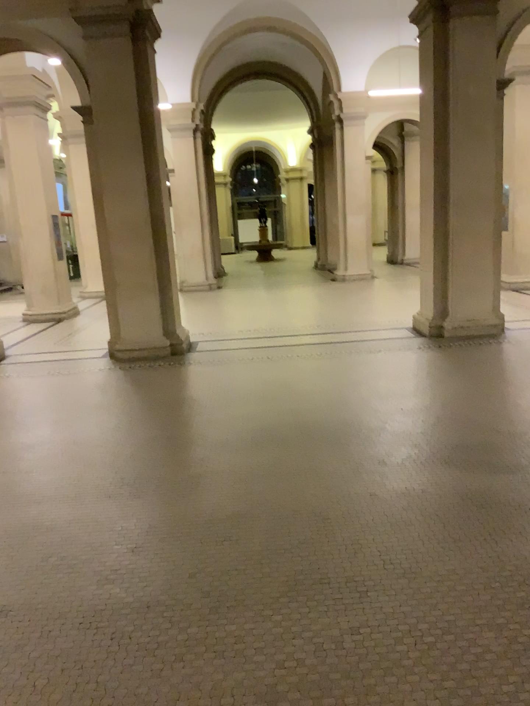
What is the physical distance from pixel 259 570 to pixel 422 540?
85 centimetres

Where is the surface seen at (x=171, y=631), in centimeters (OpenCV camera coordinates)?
(-38, 119, 244)

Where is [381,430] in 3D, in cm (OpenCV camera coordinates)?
(90, 66, 452)

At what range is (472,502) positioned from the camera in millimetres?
3344

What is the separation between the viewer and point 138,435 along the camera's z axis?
469 centimetres

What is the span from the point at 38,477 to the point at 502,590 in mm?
2991

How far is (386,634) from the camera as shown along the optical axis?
92.3 inches

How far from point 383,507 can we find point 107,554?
1535 mm

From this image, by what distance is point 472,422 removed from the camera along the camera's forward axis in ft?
15.0

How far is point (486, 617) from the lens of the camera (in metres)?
2.40

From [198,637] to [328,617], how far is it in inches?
21.3

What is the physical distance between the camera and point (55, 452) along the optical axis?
14.6 ft

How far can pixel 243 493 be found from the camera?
3.63 metres

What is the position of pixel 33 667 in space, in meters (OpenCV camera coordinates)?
(-0.89, 1.25, 2.28)

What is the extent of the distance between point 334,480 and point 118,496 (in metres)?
1.36

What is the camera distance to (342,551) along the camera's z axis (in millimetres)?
2938

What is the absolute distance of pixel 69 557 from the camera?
9.99 feet
